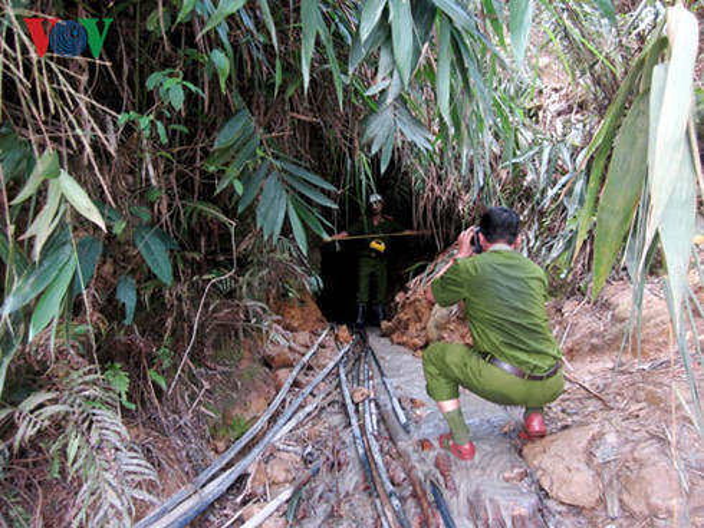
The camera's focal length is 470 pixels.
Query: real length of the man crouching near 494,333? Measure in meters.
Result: 1.05 meters
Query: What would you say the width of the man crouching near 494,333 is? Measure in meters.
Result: 0.50 meters
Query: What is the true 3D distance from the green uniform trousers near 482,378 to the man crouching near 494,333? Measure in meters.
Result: 0.19 meters
